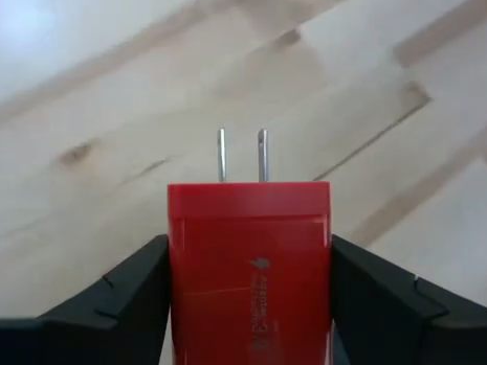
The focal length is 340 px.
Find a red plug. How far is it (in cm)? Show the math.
Location: (249, 271)
Edges: (170, 251), (329, 251)
Apparent size = 329 - 170 = 159 px
Actual size ≈ 4.3 cm
Depth = focal length * actual size / apparent size = 340 * 4.3 / 159 = 9.2 cm
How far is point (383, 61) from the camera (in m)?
0.217
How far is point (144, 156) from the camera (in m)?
0.181
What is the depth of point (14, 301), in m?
0.155
